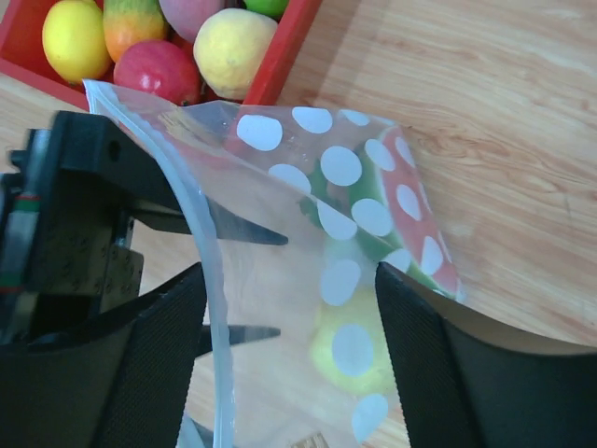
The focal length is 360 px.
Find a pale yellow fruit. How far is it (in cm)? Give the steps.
Pixel: (233, 39)
Edge pixels: (197, 35), (260, 63)
Apparent size = √((260 − 197)² + (63 − 35)²) = 69 px
Actual size ≈ 6.3 cm
Depth = focal length × actual size ÷ apparent size = 360 × 6.3 ÷ 69 = 32.9 cm
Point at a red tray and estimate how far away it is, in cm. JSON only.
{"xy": [23, 63], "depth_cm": 38.2}
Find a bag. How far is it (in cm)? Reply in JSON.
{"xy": [326, 177], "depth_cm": 23.7}
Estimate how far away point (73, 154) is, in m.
0.11
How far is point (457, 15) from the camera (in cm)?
35.0
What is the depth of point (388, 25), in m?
0.36
